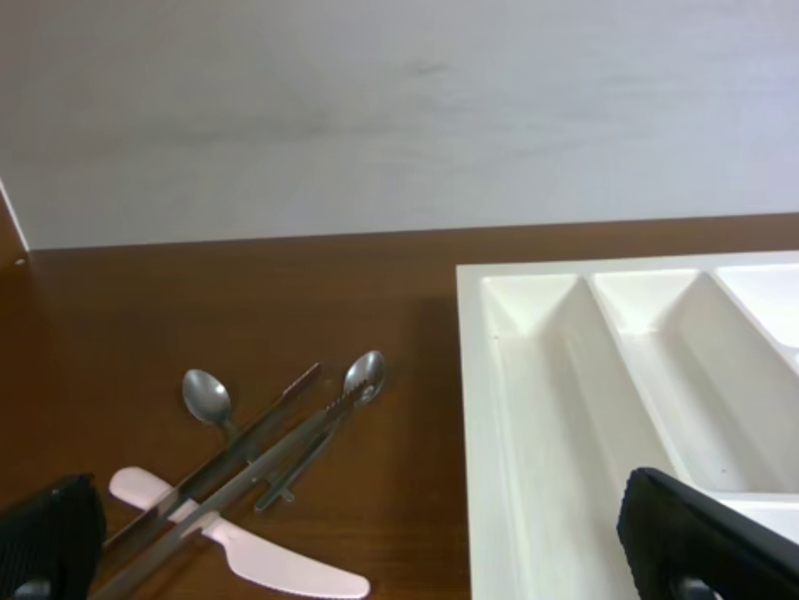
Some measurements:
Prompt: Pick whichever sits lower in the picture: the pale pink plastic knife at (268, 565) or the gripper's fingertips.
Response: the pale pink plastic knife at (268, 565)

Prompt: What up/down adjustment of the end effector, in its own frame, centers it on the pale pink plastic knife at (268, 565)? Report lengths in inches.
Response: down by 6.4

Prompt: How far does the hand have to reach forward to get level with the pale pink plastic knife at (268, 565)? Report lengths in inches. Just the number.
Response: 4.6

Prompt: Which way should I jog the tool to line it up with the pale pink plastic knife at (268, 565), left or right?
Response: left

